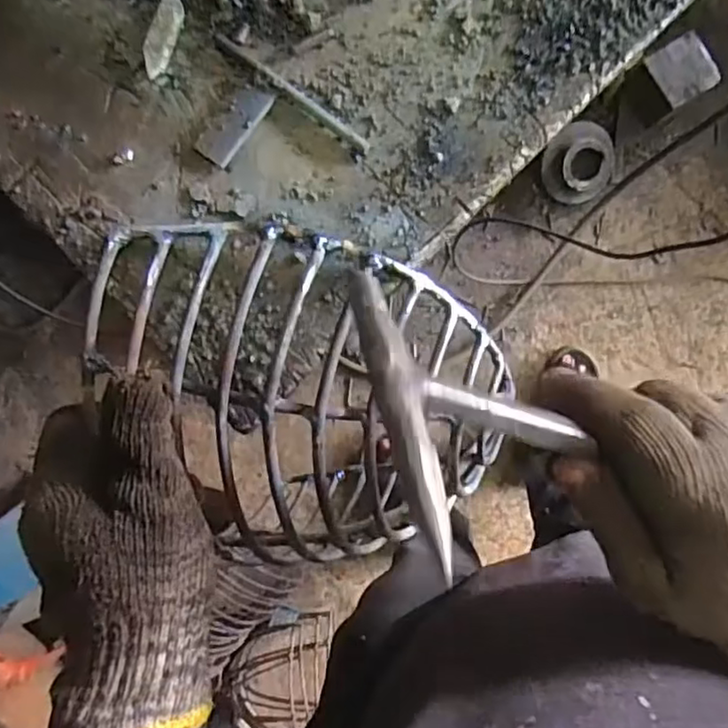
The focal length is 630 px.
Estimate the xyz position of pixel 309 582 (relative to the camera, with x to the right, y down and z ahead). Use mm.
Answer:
(-102, 408, 1182)

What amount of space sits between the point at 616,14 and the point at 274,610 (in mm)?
1102

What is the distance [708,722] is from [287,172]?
267mm

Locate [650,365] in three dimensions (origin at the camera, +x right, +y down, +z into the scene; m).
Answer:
(0.527, 0.002, 1.164)

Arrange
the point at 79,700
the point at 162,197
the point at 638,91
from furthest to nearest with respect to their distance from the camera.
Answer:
the point at 638,91 → the point at 162,197 → the point at 79,700

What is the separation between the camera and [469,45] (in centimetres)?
28.8

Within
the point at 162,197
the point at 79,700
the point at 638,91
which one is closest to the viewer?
the point at 79,700

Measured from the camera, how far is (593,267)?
115.9 cm

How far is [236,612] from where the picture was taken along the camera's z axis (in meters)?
1.081

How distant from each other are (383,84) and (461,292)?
35.49 inches

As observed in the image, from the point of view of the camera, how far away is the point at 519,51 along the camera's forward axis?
0.287m

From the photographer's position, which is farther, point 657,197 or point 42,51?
point 657,197

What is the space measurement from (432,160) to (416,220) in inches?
1.11

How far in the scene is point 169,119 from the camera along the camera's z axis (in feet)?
0.955

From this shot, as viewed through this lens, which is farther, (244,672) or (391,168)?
(244,672)

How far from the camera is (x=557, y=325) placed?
3.831ft

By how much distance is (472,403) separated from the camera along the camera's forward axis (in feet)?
0.667

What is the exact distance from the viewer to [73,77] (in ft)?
0.962

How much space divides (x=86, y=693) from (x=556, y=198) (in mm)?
1073

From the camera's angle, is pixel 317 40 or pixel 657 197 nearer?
pixel 317 40

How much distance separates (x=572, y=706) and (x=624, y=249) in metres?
1.071

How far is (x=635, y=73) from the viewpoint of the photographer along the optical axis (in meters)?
1.080

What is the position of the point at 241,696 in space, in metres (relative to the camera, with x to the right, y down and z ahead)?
(-0.223, 0.606, 1.154)
